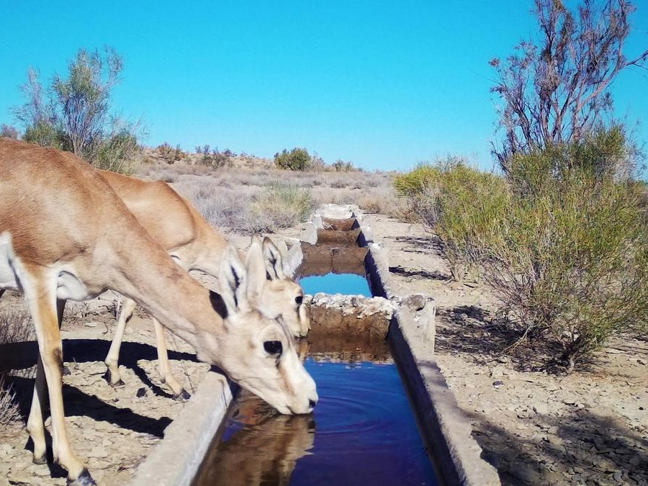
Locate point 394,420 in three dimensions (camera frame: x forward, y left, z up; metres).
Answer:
(5.00, -0.59, -1.49)

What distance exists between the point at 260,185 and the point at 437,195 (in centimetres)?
2496

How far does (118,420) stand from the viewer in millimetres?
4815

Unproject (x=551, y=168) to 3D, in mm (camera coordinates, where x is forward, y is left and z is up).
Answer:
(12315, -4652, 1532)

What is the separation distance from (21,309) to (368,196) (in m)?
28.4

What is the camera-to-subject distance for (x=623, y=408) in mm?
5404

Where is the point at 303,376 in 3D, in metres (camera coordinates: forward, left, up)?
(3.59, 0.13, -0.81)

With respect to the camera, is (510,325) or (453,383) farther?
(510,325)

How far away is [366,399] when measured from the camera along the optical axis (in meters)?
5.44

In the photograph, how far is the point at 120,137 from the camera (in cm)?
1551

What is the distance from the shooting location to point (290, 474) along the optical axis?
4.01 m

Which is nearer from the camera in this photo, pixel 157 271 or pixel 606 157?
pixel 157 271

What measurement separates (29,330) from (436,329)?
5021 millimetres

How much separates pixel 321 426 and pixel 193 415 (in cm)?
131

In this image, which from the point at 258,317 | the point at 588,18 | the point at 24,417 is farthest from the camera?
the point at 588,18

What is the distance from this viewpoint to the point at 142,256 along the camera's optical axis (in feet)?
12.4

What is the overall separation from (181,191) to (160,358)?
21.9 metres

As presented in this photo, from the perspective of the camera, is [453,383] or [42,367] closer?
[42,367]

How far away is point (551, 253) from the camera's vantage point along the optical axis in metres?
6.64

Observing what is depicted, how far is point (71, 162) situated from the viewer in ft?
13.1

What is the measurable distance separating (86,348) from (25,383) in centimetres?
124

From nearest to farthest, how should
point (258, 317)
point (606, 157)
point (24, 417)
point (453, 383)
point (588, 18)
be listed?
point (258, 317), point (24, 417), point (453, 383), point (606, 157), point (588, 18)

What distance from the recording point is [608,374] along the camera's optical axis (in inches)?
249
